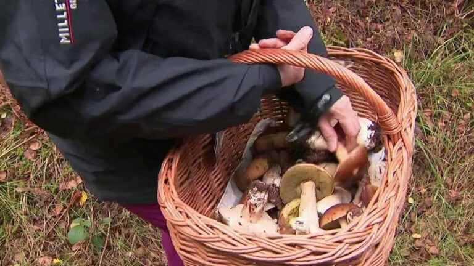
| nearer of the surface at [44, 119] and the jacket cuff near [325, 101] | The surface at [44, 119]. |
| the jacket cuff near [325, 101] to the mushroom near [307, 193] straight line | 0.6 ft. |
| the mushroom near [307, 193] observed depth | 5.3 ft. |
| deeper object, the surface at [82, 9] vs the brown mushroom cap near [303, 177] | The brown mushroom cap near [303, 177]. |
| front-most of the surface at [156, 24], the surface at [210, 175] | The surface at [156, 24]. |
